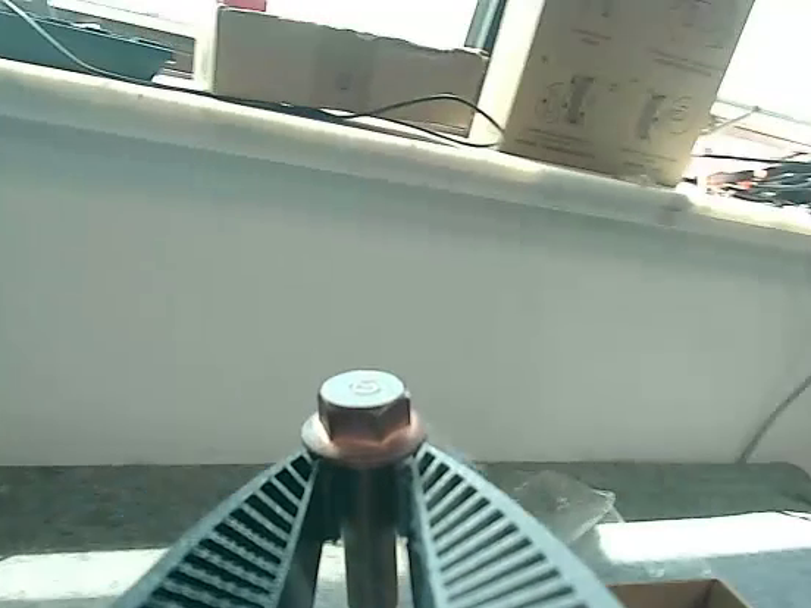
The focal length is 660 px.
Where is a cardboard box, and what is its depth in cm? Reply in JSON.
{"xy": [603, 87], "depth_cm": 52.6}
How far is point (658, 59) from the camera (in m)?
0.527
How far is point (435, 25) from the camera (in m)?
0.778
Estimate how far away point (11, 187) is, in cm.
40.8
